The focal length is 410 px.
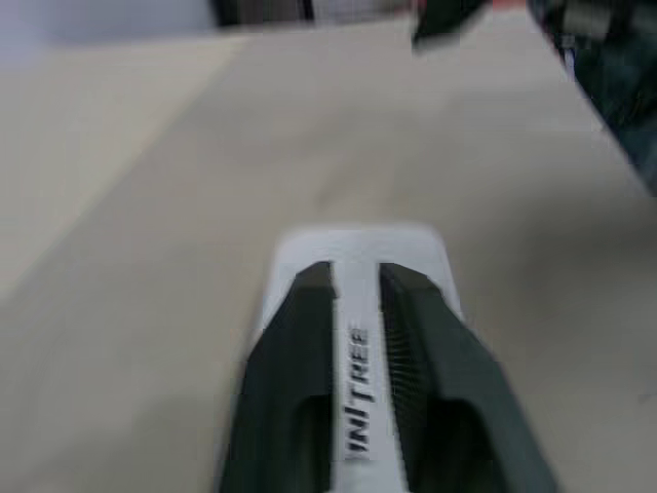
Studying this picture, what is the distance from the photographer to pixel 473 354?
0.211ft

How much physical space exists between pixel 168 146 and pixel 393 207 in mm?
217

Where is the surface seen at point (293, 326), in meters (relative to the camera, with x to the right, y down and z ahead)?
(-0.006, 0.013, 0.069)

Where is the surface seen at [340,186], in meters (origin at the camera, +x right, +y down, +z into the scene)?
(0.008, -0.043, 0.279)

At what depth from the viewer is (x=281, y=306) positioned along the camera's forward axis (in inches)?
2.92

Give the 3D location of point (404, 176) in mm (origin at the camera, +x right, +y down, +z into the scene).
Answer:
(53, -50, 280)

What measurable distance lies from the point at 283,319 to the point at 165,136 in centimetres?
35.3

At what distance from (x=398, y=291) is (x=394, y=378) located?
0.02m

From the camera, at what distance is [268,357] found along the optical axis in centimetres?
6.6

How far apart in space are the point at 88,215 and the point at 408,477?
0.30m

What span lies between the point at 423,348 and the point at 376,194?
211 mm

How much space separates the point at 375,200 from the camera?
0.865ft

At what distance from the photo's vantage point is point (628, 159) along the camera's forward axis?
0.28 m

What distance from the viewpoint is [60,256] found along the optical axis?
265mm

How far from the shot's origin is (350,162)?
0.978 ft

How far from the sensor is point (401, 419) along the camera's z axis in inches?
2.88

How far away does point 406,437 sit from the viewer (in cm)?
7.2
